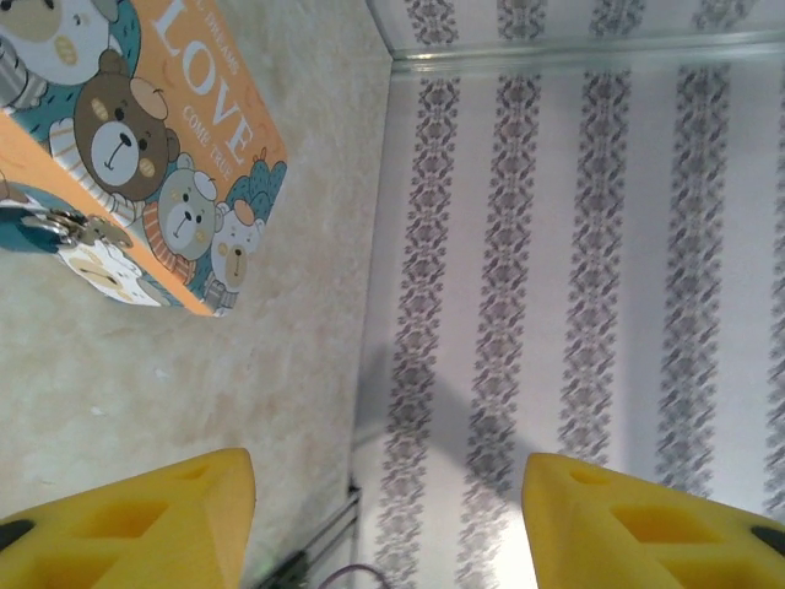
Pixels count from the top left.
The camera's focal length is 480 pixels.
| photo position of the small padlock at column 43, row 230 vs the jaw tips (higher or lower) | Higher |
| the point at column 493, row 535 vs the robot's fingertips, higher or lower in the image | Lower |
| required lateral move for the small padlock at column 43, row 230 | Left |
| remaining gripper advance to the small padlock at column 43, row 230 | 13.4 centimeters |
